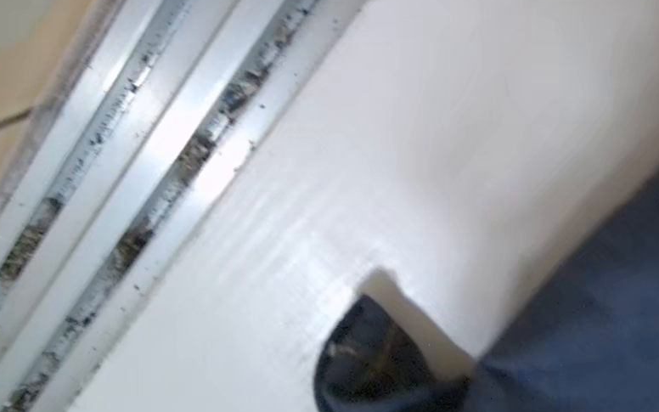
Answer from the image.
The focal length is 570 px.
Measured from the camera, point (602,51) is 5 inches away.
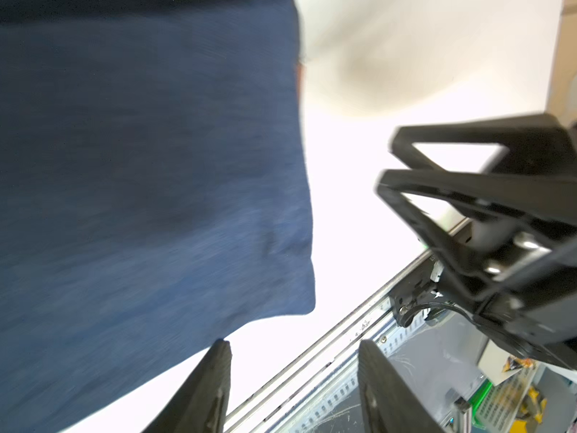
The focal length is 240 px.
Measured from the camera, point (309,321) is 11 inches away.
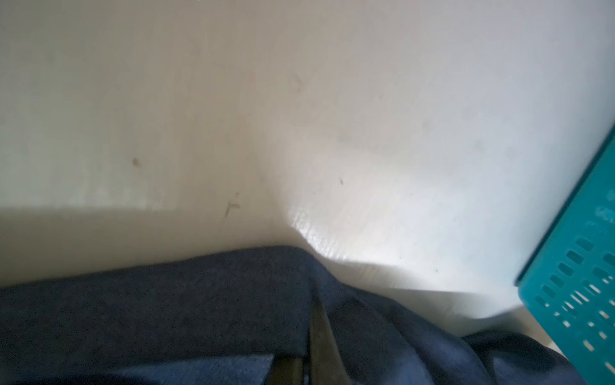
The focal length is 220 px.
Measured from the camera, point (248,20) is 2 inches away.
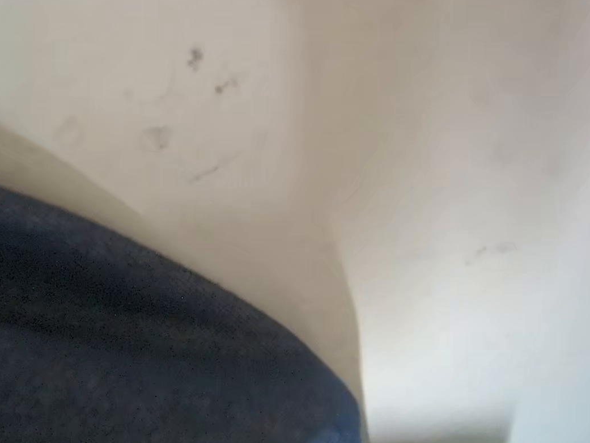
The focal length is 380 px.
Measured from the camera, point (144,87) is 2 inches away.
